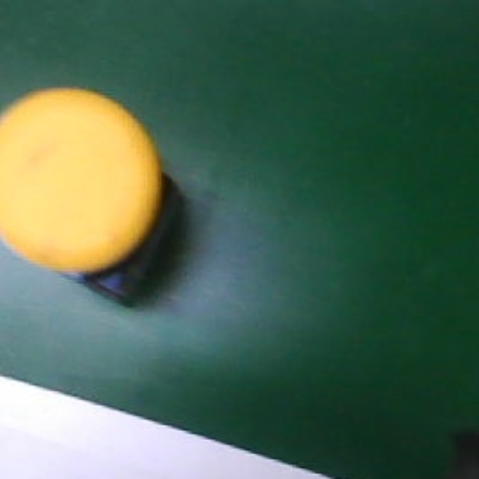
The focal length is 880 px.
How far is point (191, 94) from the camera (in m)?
0.258
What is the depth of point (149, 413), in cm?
25.0
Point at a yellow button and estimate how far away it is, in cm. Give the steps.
Pixel: (67, 165)
Edge pixels: (69, 90), (69, 271)
Apparent size = 271 - 90 = 181 px
Physical size ~ 3.5 cm
Depth = focal length * physical size / apparent size = 880 * 3.5 / 181 = 17.0 cm
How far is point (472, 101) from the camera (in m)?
0.255
